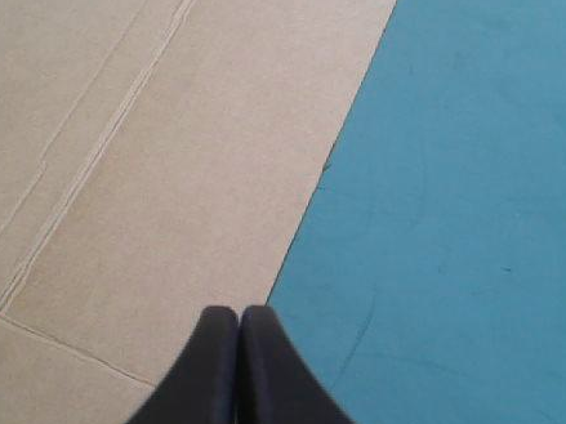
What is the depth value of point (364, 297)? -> Around 270 millimetres
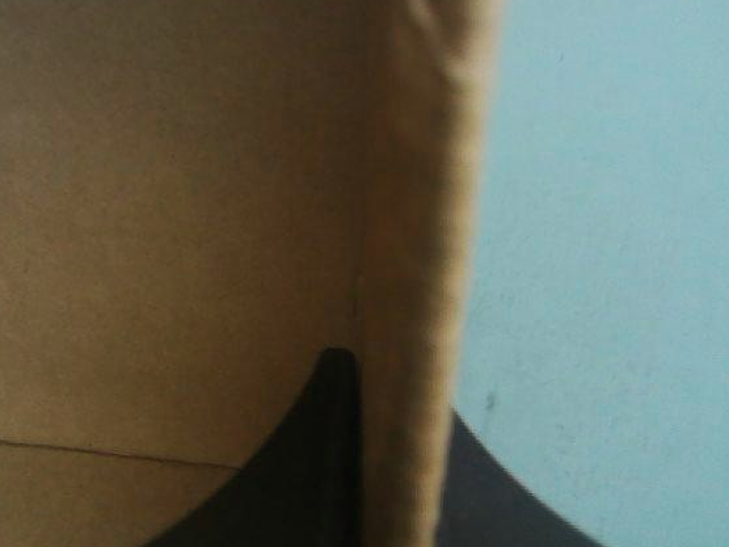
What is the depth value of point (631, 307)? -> Around 369 millimetres
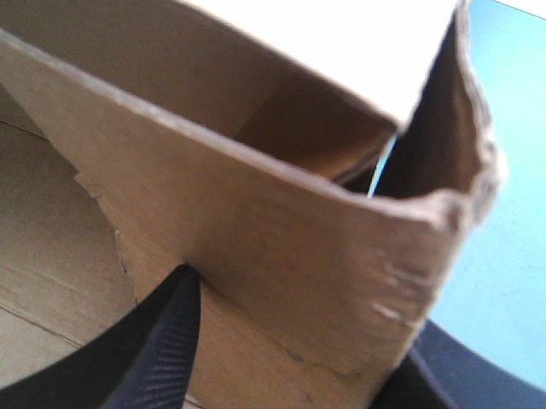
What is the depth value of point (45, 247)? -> Around 230 millimetres
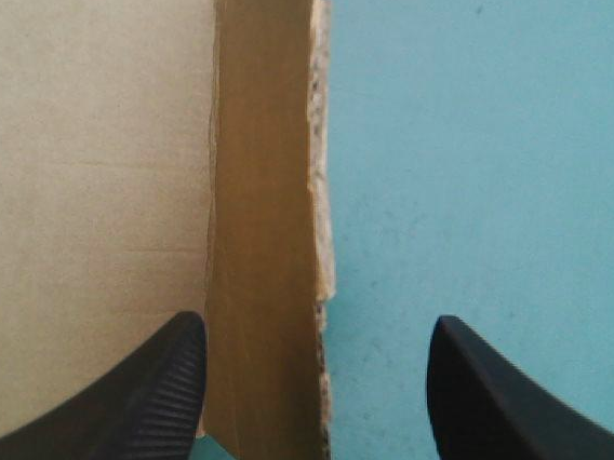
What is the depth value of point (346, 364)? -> Around 201 millimetres
